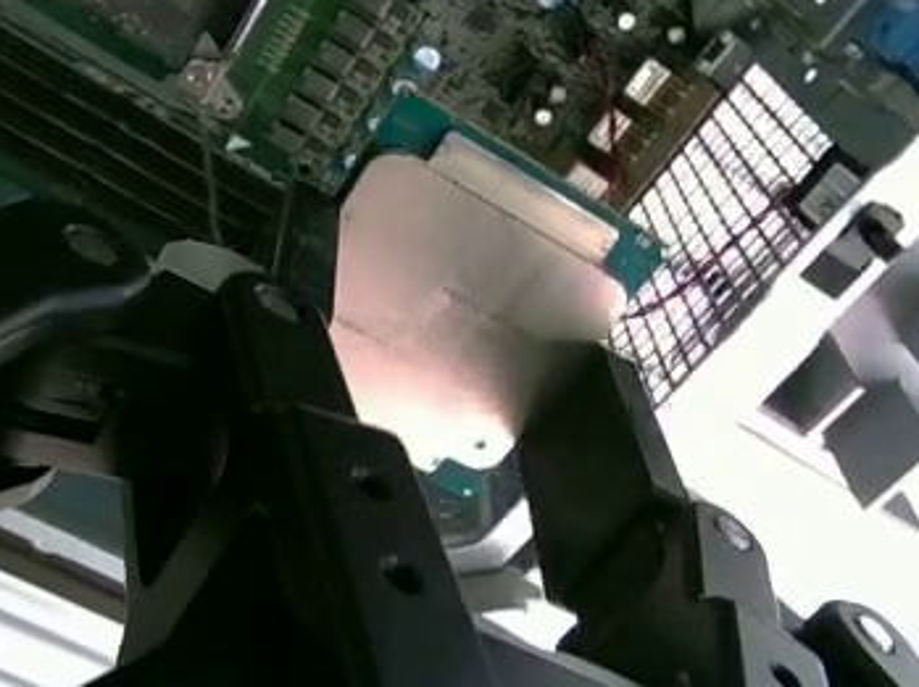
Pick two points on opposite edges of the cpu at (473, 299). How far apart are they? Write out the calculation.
Actual span ≈ 3.8 cm
Edge pixels: (349, 192), (548, 364)
Apparent span = √((548 − 349)² + (364 − 192)²) = 263 px
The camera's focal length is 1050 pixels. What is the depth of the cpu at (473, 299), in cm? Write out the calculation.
Distance from the camera = focal length × actual span / apparent span = 1050 × 3.8 / 263 = 15.2 cm
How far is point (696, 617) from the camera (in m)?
0.101
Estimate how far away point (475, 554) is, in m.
0.257
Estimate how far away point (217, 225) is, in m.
0.354
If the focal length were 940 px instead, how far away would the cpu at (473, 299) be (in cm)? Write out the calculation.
Distance from the camera = focal length × actual span / apparent span = 940 × 3.8 / 263 = 13.6 cm
